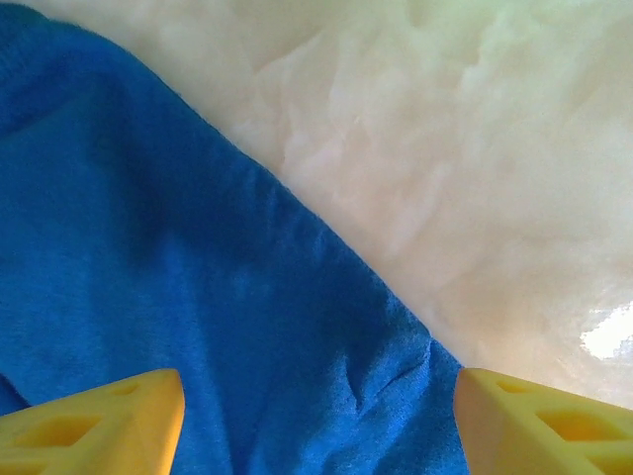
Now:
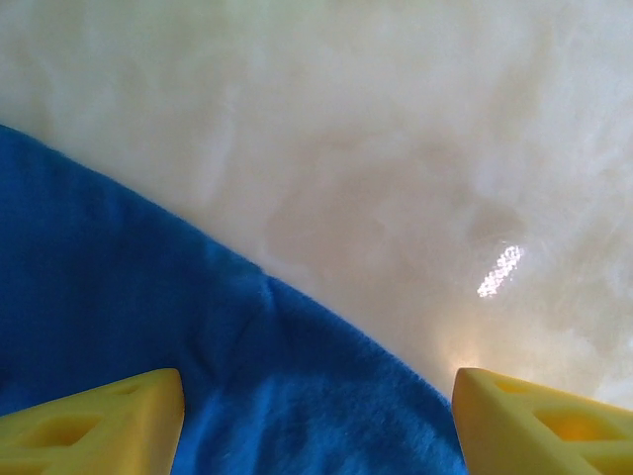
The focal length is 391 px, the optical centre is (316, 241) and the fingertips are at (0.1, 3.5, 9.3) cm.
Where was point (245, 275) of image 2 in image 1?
[415, 334]
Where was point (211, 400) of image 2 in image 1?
[348, 423]
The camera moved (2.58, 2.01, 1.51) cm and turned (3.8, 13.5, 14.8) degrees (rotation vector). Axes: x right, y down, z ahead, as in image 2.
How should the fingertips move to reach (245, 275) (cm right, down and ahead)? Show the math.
In image 1: (415, 334)
Lens distortion: small
Corrected for the turn = (415, 334) rotated by (-3.8, -13.5, -14.8) degrees = (346, 341)
Disparity in x = 346 − 245 = 101 px
Pixels from centre = 346 − 316 = 30 px
Depth = (focal length × move right − pixels from centre × move ahead) / disparity = (391 × 2.58 − 30 × 1.51) / 101 = (1008.78 − 45.3) / 101 = 963.48 / 101 = 9.5 cm
Right of the camera = (x − centre x) × depth / focal length = (245 − 316) × 9.5 / 391 = -1.7 cm
Down from the camera = (y − centre y) × depth / focal length = (275 − 241) × 9.5 / 391 = 0.8 cm
Offset = (right, down, depth) − fingertips = (-1.7, 0.8, 9.5) − (0.1, 3.5, 9.3) = (-1.8, -2.7, 0.2) cm
Between the fingers? no
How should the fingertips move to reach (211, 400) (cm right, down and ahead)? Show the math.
In image 1: (348, 423)
Lens distortion: small
Corrected for the turn = (348, 423) rotated by (-3.8, -13.5, -14.8) degrees = (306, 451)
Disparity in x = 306 − 211 = 95 px
Pixels from centre = 306 − 316 = -10 px
Depth = (focal length × move right − pixels from centre × move ahead) / disparity = (391 × 2.58 − (-10) × 1.51) / 95 = (1008.78 − (-15.1)) / 95 = 1023.88 / 95 = 10.8 cm
Right of the camera = (x − centre x) × depth / focal length = (211 − 316) × 10.8 / 391 = -2.9 cm
Down from the camera = (y − centre y) × depth / focal length = (400 − 241) × 10.8 / 391 = 4.4 cm
Offset = (right, down, depth) − fingertips = (-2.9, 4.4, 10.8) − (0.1, 3.5, 9.3) = (-3.0, 0.9, 1.5) cm
Between the fingers? maybe
